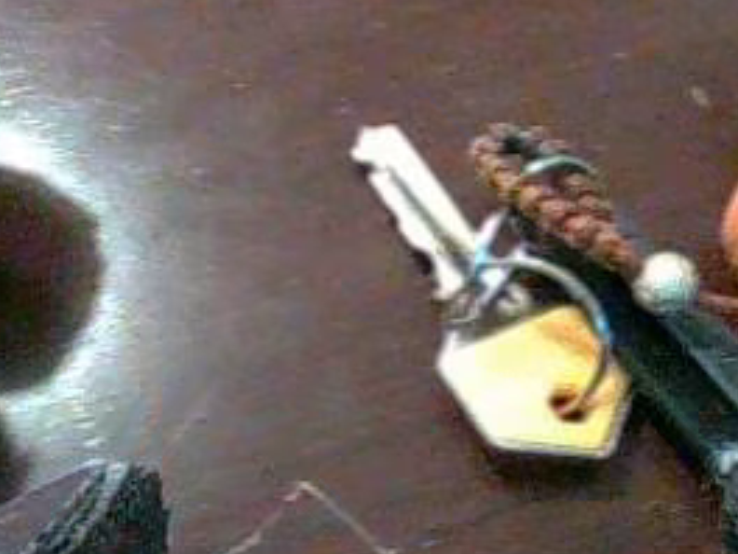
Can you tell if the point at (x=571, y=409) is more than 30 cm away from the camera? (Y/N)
N.
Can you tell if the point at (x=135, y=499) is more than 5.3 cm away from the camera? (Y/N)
Y.
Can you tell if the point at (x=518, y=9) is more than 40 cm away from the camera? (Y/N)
N.
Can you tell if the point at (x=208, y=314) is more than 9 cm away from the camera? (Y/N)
Y.
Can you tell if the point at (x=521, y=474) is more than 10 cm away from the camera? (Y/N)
Y.
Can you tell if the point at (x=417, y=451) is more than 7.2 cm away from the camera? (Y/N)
Y.
